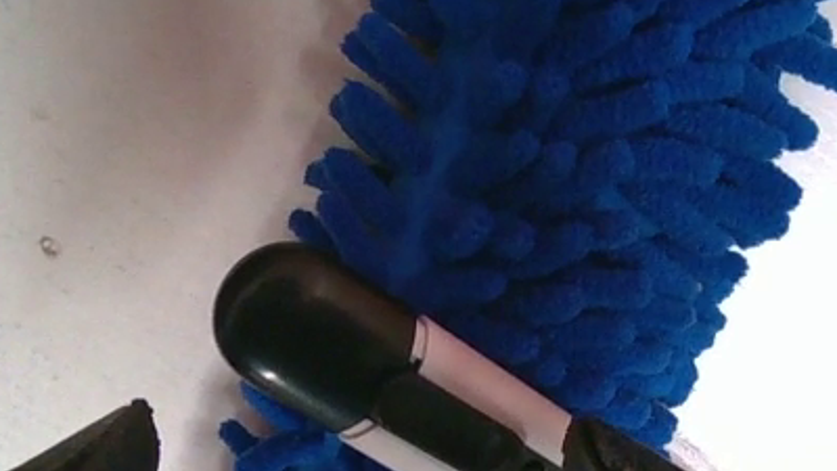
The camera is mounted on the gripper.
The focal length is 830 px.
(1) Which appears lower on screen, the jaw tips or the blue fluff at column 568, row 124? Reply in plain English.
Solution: The jaw tips are lower in the picture.
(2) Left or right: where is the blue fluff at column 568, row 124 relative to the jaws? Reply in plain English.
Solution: Confirmed: right.
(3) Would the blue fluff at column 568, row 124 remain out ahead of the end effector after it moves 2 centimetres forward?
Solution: yes
